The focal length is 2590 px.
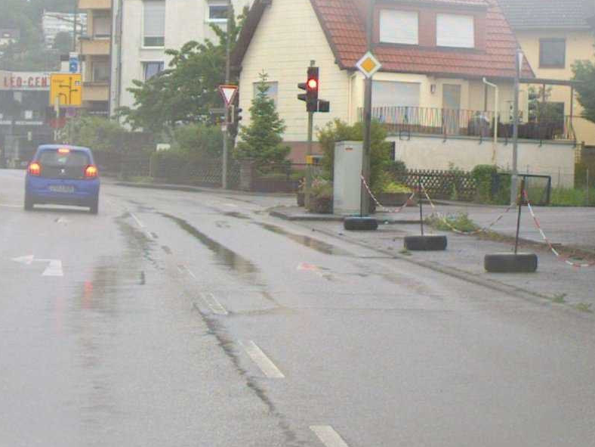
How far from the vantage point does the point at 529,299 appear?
25309 mm

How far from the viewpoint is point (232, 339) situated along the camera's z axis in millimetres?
19613

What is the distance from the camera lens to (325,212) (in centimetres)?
5324

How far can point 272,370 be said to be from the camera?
17322mm

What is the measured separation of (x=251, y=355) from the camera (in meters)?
18.2
